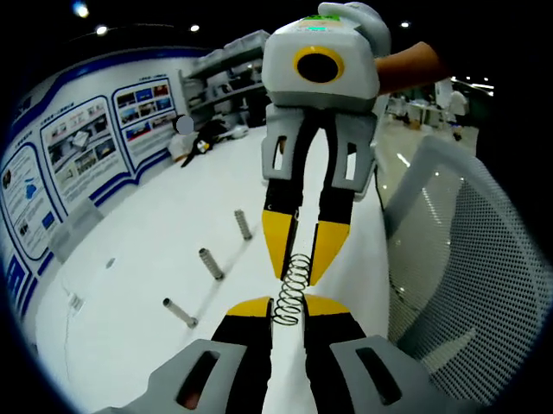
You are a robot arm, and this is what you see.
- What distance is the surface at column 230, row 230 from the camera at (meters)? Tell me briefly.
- Somewhere near 0.34 m.
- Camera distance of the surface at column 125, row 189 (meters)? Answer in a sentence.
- The depth is 1.56 m.
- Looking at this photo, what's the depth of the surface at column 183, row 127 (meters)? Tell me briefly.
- Depth: 1.95 m.
